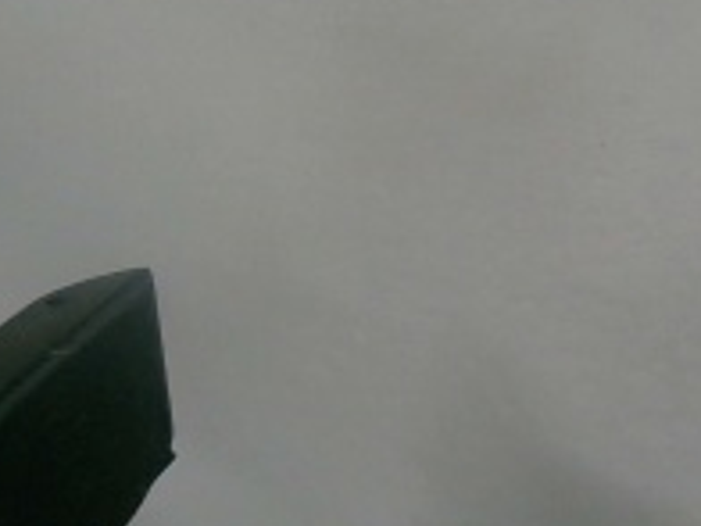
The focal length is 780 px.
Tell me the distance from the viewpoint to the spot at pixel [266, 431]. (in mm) 157 mm
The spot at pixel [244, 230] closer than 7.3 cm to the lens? no
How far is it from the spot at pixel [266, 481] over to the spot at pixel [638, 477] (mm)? 71 mm
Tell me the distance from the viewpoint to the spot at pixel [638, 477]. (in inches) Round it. 6 in
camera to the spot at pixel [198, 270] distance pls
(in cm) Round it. 17 cm
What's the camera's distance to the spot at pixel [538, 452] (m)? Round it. 0.15 m
